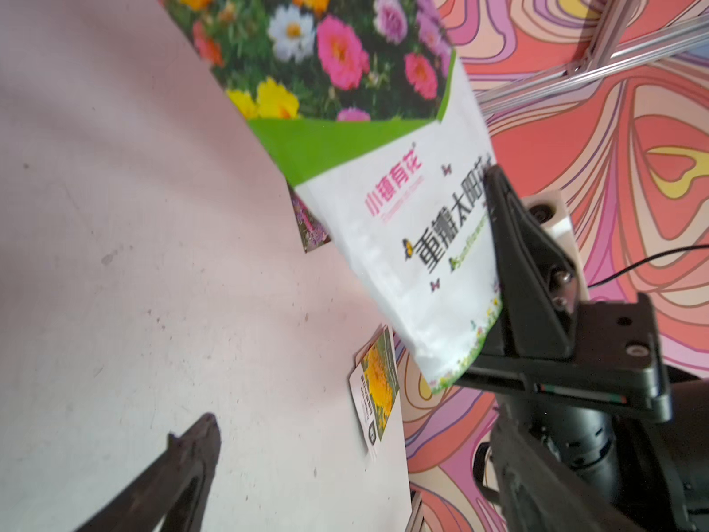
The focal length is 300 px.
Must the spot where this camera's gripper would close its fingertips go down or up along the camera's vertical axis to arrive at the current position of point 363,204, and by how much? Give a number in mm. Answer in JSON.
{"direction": "up", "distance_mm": 67}

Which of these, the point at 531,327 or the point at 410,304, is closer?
the point at 410,304

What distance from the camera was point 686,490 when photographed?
0.504 feet

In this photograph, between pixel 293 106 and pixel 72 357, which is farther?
pixel 72 357

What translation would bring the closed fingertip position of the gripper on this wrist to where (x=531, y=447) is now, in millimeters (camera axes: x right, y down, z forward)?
(46, -6, -20)

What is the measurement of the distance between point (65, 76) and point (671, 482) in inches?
13.99

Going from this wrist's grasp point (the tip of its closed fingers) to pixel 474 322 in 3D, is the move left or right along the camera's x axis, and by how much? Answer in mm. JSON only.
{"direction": "right", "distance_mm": 51}

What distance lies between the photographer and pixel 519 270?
0.131 m

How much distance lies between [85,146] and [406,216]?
0.530 feet

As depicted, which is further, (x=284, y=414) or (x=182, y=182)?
(x=284, y=414)

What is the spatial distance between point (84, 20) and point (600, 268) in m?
0.714

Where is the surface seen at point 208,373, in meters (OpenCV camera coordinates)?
(-0.094, 0.065, 0.190)

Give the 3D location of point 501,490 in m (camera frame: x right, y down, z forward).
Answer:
(0.042, 0.061, 0.087)

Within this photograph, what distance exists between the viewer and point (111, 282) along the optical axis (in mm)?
146

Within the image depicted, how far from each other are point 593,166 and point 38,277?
76.1 cm

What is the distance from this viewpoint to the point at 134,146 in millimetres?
167

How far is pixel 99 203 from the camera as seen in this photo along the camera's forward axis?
14.6 centimetres

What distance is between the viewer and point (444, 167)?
11.2 cm

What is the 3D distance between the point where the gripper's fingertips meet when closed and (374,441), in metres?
0.361

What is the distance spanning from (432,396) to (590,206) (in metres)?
0.458

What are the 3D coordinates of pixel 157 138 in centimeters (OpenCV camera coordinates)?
(-12.1, -7.4, 18.1)

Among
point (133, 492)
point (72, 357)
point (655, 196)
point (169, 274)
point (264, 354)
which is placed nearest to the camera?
point (133, 492)

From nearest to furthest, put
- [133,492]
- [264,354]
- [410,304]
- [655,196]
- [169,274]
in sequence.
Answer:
1. [133,492]
2. [410,304]
3. [169,274]
4. [264,354]
5. [655,196]

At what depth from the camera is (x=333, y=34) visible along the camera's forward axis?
7.9 centimetres

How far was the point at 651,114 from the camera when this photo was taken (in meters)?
0.549

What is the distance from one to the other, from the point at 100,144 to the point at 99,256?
0.055m

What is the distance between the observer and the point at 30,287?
0.390ft
